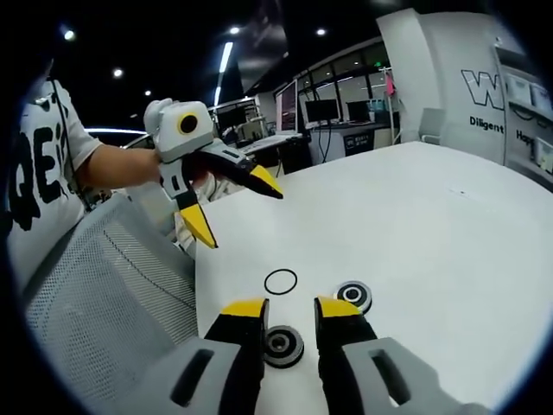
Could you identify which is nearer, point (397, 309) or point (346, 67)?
point (397, 309)

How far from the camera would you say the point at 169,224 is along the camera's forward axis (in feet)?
3.080

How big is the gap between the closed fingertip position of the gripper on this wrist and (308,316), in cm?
7.2

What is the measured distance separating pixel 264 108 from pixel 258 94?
19.33 inches

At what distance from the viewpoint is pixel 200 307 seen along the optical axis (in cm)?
20.6

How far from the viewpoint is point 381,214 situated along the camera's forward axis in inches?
11.96

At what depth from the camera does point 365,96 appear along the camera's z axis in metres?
2.897

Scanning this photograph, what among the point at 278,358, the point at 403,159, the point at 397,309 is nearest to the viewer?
the point at 278,358

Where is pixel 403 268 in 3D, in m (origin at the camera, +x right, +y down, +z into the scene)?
(0.150, 0.071, 0.190)

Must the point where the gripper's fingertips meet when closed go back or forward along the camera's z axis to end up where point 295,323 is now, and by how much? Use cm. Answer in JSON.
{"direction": "forward", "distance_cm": 4.2}

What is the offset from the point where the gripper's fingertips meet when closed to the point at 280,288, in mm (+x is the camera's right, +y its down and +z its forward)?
(-10, 34, 91)

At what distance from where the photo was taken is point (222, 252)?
0.307 m

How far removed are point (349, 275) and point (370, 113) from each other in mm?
2718

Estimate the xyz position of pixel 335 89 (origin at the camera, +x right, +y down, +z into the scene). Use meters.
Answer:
(1.181, -2.870, 3.469)

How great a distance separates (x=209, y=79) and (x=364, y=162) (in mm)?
4376

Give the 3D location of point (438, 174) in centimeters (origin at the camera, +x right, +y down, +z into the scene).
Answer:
(46.2, -11.5, 39.9)

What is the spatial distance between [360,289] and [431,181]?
40.5cm

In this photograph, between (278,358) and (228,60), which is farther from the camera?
(228,60)

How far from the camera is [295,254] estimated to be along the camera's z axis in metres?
0.267

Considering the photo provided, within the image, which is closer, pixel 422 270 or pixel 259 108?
pixel 422 270

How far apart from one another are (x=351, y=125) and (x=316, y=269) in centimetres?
219.5

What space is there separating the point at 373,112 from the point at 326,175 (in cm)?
233.5

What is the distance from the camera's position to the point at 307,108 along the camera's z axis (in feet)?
7.734

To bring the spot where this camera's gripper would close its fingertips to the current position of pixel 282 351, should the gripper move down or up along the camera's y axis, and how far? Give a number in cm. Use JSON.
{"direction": "down", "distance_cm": 5.9}

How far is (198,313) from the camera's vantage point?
0.644ft

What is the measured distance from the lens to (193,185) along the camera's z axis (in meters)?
0.240

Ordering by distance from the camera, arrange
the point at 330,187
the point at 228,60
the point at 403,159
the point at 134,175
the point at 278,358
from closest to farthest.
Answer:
1. the point at 278,358
2. the point at 134,175
3. the point at 330,187
4. the point at 403,159
5. the point at 228,60
